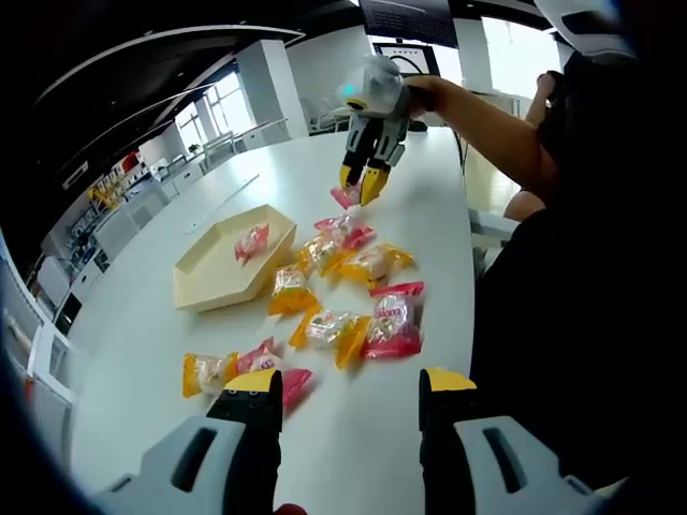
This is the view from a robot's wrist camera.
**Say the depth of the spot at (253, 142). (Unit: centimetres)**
245.2 centimetres

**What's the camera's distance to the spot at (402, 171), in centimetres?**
42.5 centimetres

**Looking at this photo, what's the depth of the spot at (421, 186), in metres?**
0.364 metres

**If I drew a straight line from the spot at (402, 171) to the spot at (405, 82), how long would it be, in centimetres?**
20.7 centimetres

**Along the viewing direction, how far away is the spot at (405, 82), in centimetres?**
23.0 centimetres

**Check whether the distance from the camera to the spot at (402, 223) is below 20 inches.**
Yes

